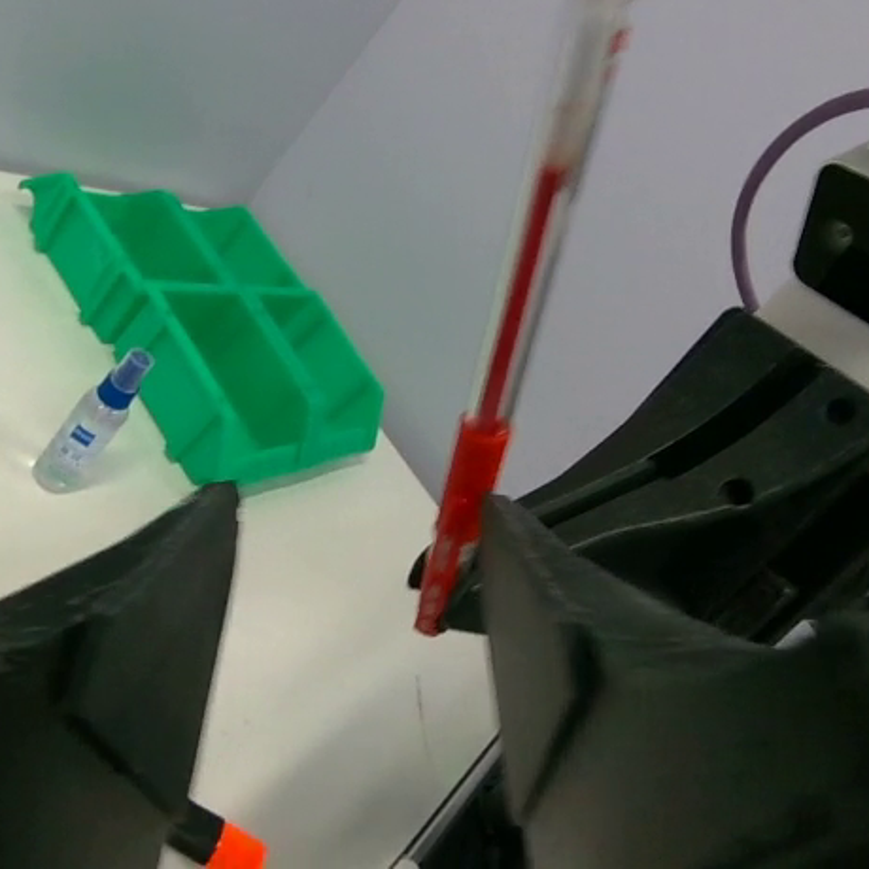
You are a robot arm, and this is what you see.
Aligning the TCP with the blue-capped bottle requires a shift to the left.
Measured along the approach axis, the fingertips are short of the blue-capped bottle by twenty-two centimetres.
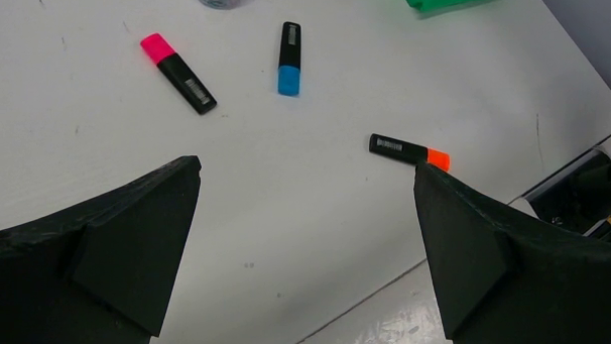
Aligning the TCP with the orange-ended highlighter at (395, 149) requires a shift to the right.
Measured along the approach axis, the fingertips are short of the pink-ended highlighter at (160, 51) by twenty-five centimetres.
